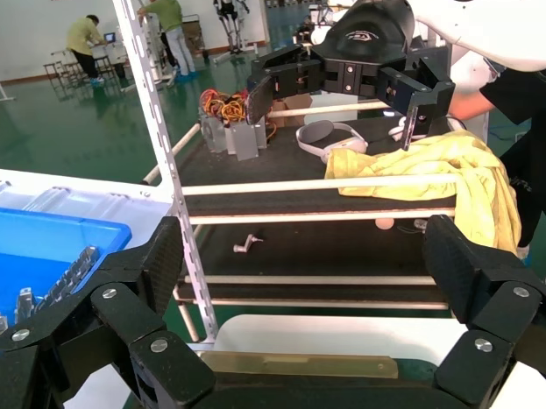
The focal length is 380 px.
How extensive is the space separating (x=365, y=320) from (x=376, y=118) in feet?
3.419

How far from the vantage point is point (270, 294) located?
133.4 cm

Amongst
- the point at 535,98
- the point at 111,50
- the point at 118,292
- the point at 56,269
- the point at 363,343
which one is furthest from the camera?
the point at 111,50

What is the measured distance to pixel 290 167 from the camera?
4.457ft

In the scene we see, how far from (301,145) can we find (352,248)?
17.41 inches

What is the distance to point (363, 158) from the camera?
123.6 centimetres

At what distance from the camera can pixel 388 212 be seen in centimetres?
110.2

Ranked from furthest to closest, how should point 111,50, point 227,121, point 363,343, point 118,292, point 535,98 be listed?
point 111,50 > point 227,121 > point 535,98 > point 363,343 > point 118,292

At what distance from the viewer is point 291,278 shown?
4.401 ft

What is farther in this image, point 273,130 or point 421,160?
point 273,130

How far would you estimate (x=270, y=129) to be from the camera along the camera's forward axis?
159.7cm

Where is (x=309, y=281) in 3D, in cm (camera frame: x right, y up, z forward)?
(12.8, -26.8, 131.8)

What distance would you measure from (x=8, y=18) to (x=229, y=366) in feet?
24.299

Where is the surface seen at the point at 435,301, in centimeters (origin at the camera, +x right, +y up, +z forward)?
(53.1, -31.9, 123.1)

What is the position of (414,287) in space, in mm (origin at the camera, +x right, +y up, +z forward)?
(484, -284, 1285)

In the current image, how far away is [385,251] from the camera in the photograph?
1435 mm

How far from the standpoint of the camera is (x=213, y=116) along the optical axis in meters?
1.523

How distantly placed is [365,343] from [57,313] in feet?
2.315

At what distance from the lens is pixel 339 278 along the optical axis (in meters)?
1.306

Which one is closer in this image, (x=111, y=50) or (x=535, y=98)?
(x=535, y=98)

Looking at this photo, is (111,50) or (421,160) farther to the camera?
(111,50)

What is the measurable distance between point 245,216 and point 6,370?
1.113 m

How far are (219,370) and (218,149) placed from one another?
102.5 cm
